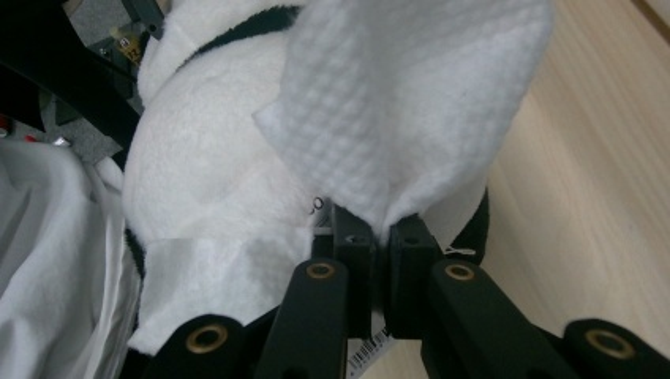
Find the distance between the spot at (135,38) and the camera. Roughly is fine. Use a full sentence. Measured from the camera, the spot at (135,38) is 107 cm away.
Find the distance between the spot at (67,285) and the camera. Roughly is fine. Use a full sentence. Measured from the camera, the spot at (67,285) is 27 cm away.
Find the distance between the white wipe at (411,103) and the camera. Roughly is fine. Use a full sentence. Measured from the camera, the white wipe at (411,103) is 8 cm away.
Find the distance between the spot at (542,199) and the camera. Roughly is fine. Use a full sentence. Measured from the camera, the spot at (542,199) is 20 cm away.
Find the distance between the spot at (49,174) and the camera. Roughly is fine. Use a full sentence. Measured from the camera, the spot at (49,174) is 34 cm away.
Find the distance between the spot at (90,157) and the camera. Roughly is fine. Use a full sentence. Measured from the camera, the spot at (90,157) is 117 cm away.
